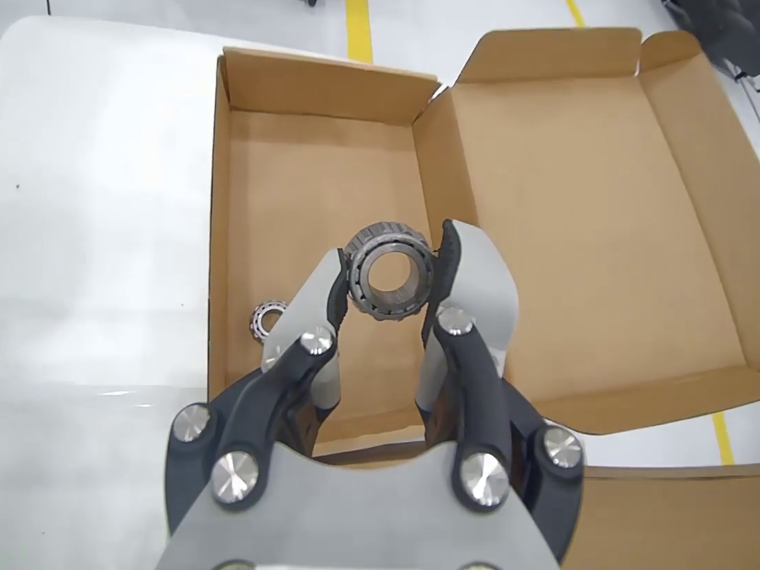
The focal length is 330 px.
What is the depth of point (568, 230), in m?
0.287
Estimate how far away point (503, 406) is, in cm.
6.8
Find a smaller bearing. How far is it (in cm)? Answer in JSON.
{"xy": [272, 305], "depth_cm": 27.1}
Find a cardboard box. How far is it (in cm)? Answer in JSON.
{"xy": [602, 157], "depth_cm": 30.7}
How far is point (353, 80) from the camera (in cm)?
31.8
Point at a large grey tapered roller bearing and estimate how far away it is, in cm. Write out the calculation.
Pixel: (381, 239)
Edges: (384, 222), (396, 320)
Span in the image = √((396 - 384)² + (320 - 222)²) = 99 px
True span ≈ 3.9 cm
Depth = focal length · true span / span in the image = 330 · 3.9 / 99 = 13.0 cm
